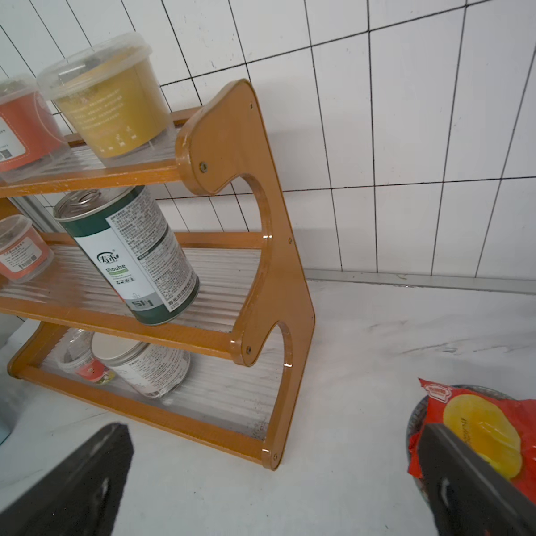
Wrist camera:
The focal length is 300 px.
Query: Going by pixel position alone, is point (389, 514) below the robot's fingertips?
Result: Yes.
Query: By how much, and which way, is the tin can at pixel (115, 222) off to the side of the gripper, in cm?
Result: Left 12.6 centimetres.
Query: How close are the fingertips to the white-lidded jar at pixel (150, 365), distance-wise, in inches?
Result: About 12.7 inches.
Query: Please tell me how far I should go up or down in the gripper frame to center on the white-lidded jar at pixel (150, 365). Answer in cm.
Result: Down 17.9 centimetres.
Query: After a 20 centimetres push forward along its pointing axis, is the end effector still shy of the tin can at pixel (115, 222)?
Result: No.
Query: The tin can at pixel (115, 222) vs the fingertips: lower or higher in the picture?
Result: Higher.
